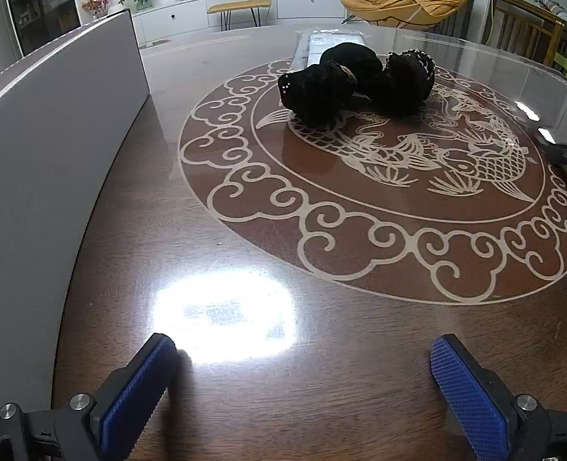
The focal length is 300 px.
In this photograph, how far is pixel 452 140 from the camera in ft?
0.626

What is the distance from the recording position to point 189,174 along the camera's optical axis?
6.88 inches

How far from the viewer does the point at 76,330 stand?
11.3 cm

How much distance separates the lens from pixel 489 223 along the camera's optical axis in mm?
140

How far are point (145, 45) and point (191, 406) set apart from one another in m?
2.842

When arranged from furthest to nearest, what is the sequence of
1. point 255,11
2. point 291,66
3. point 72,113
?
point 255,11 > point 291,66 > point 72,113

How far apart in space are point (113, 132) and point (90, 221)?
7.8cm

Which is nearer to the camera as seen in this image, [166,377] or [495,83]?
[166,377]

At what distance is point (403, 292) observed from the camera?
119 millimetres

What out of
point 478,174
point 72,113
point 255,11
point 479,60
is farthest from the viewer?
point 255,11

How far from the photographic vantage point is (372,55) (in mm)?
204

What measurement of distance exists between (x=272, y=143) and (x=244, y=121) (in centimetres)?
3.7

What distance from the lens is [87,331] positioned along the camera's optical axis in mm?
113

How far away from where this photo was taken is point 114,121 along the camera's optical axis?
19.4 centimetres

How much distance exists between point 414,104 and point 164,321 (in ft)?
0.689

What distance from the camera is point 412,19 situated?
1321mm

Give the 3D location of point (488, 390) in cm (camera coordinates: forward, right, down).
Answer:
(6.1, 5.6, 4.4)

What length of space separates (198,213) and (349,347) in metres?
0.099

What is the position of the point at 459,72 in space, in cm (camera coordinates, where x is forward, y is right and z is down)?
(29.6, 21.5, -20.3)

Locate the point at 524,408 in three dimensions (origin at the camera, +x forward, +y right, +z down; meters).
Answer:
(0.050, 0.063, 0.046)

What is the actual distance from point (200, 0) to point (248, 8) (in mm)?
493

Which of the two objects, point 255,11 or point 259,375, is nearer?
point 259,375
